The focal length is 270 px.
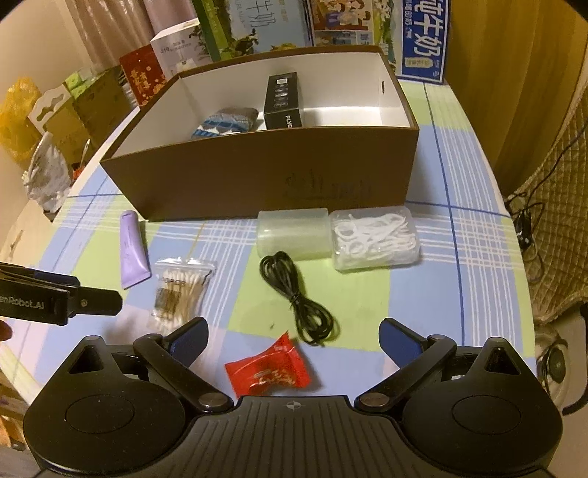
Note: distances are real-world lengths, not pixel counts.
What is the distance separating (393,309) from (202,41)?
0.59m

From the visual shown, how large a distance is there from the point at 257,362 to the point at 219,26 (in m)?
0.57

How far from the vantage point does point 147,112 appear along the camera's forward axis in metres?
0.32

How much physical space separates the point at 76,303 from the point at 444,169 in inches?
16.20

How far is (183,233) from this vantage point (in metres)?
0.33

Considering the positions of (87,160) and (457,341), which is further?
(87,160)

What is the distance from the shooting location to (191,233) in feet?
1.06

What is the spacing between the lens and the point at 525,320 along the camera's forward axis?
0.653 ft

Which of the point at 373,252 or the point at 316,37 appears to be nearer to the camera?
the point at 373,252

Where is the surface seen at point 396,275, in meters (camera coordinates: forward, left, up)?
(0.254, -0.100, -0.021)

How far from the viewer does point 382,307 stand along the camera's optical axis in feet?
0.79

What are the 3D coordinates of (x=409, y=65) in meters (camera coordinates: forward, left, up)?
(0.425, -0.236, 0.382)

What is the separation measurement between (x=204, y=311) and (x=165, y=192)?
5.71 inches

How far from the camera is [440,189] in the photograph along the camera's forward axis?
0.30 m

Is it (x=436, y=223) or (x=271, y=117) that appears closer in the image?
(x=436, y=223)

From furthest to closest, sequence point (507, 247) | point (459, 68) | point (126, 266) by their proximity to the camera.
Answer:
point (459, 68)
point (126, 266)
point (507, 247)

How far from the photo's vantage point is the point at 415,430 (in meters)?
0.04

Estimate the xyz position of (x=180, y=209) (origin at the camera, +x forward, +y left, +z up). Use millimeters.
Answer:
(316, 138, 55)

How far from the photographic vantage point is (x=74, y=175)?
89.9 centimetres

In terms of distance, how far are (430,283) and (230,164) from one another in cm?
22.3

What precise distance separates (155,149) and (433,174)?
32.7 centimetres

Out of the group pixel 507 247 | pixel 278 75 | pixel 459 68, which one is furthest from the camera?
pixel 459 68

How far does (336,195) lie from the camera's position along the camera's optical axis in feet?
0.88
